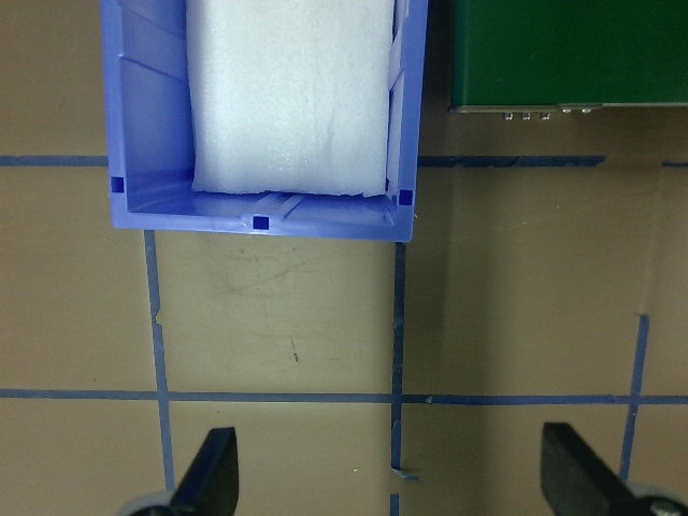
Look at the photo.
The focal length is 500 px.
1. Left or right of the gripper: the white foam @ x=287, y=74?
In this image, the white foam @ x=287, y=74 sits on the gripper's left.
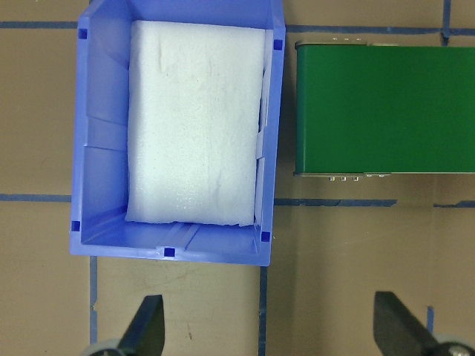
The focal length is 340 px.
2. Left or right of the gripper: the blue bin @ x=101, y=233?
In this image, the blue bin @ x=101, y=233 sits on the gripper's left.
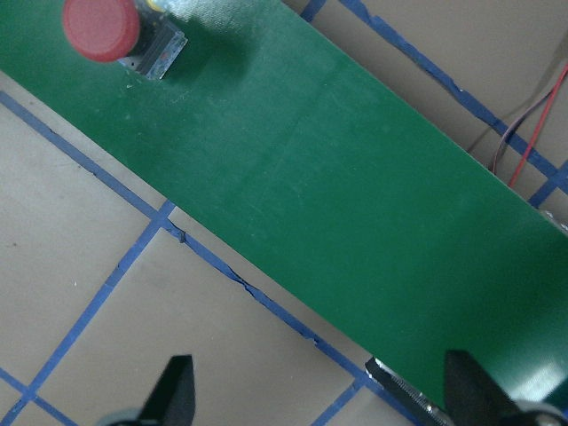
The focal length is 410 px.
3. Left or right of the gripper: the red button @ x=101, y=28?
In this image, the red button @ x=101, y=28 sits on the gripper's left.
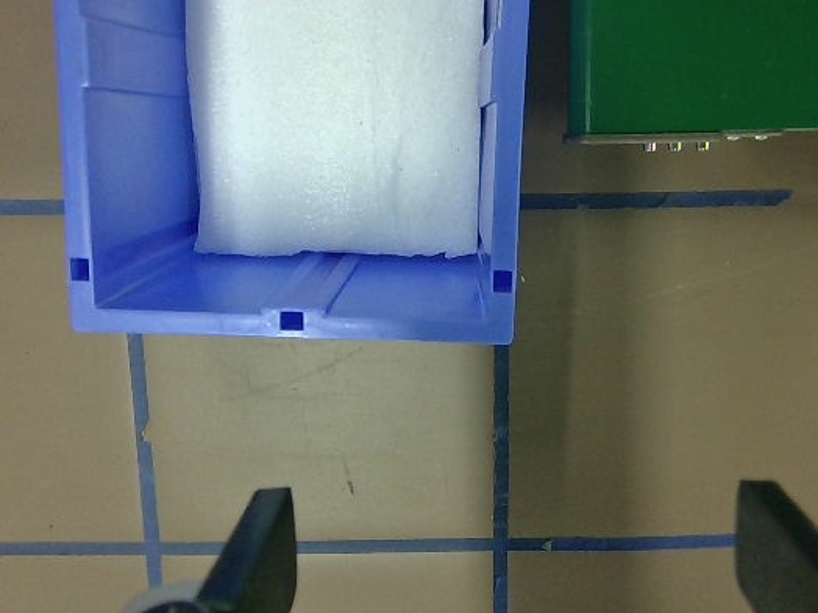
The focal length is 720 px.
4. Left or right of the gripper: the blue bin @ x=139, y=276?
In this image, the blue bin @ x=139, y=276 sits on the gripper's left.
